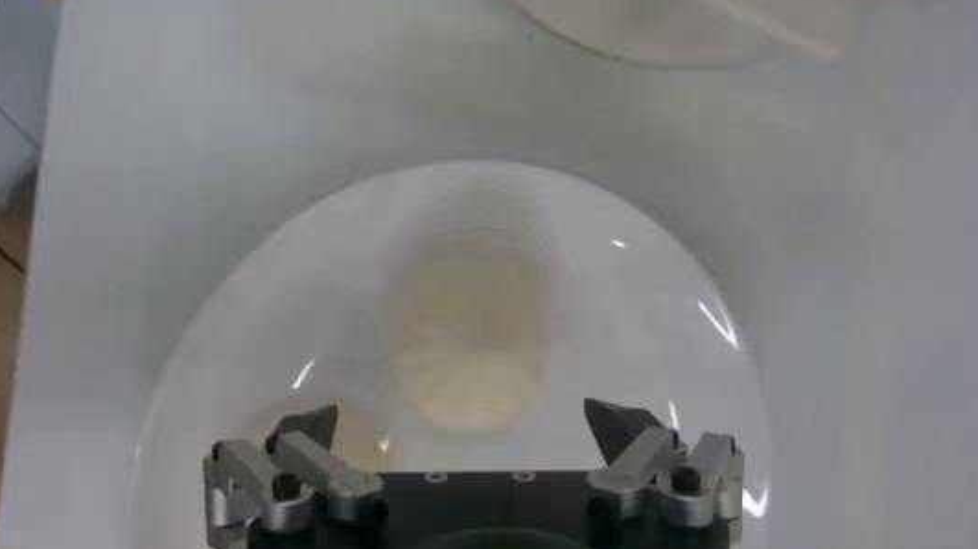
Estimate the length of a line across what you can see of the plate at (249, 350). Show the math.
Physical size ≈ 30.3 cm
Edge pixels: (155, 396), (747, 350)
Apparent size = √((747 − 155)² + (396 − 350)²) = 594 px
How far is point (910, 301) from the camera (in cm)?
38.4
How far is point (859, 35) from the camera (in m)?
0.376
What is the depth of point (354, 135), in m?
0.296
